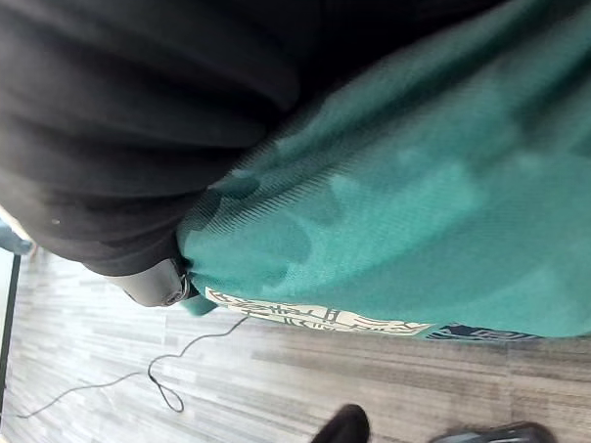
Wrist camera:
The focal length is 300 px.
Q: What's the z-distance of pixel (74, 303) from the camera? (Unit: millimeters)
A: 1364 mm
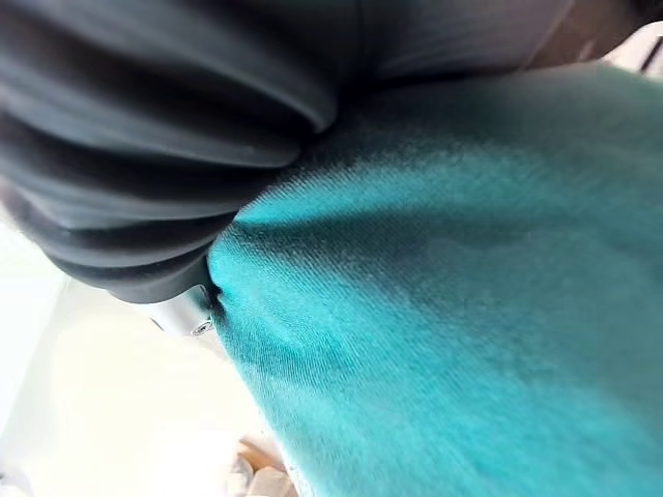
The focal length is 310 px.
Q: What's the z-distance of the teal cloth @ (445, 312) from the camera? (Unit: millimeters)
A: 61 mm
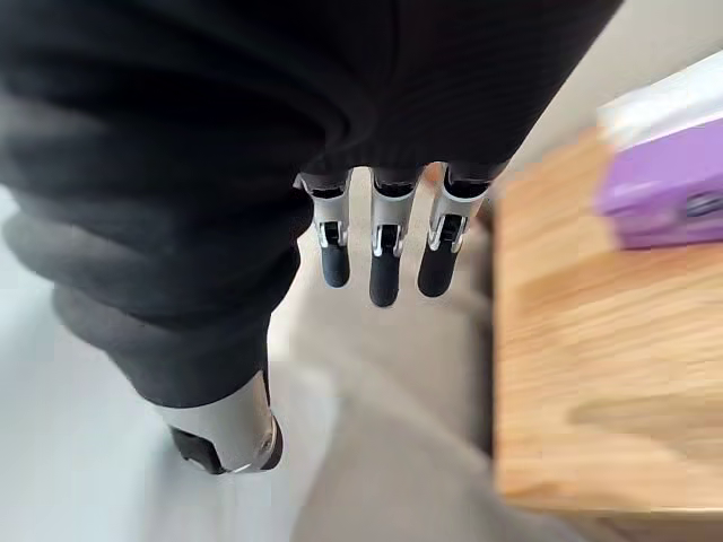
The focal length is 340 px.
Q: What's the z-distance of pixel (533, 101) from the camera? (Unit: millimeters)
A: 75 mm
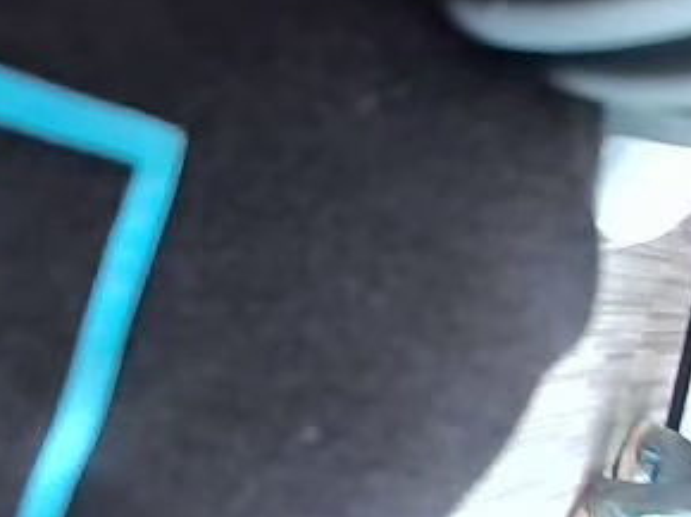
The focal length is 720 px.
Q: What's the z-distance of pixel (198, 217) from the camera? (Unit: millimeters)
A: 60 mm
